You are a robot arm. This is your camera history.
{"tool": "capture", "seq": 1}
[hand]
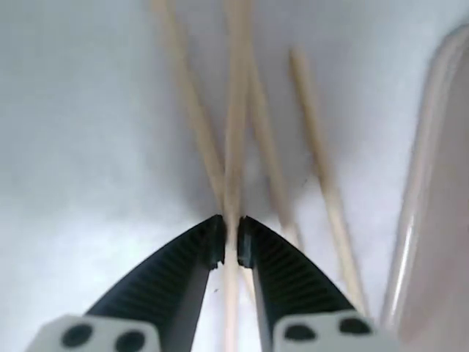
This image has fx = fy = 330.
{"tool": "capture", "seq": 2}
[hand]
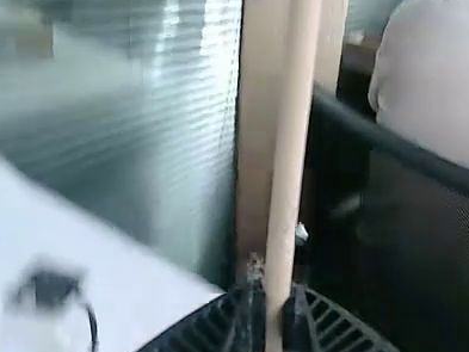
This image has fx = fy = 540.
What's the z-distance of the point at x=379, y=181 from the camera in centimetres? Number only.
70.6
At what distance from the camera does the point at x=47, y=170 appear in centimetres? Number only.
98.8
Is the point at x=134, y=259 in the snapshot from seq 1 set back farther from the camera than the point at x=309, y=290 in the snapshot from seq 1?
Yep
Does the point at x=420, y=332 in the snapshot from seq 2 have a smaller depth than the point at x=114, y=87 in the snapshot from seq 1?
Nope
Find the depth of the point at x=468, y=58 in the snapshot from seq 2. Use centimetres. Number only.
71.5
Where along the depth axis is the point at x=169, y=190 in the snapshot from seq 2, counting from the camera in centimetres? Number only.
125.1
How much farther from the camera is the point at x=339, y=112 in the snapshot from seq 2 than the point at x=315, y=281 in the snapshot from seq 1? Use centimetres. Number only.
52.2
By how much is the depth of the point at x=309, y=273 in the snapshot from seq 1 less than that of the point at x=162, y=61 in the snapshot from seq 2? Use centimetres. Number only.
102.5
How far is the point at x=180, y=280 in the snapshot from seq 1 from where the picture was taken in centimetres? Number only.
9.8
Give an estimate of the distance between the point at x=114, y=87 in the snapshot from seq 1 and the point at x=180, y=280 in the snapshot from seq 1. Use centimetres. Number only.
7.6
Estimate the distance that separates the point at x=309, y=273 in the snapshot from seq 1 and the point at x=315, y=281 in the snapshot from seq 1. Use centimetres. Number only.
0.4
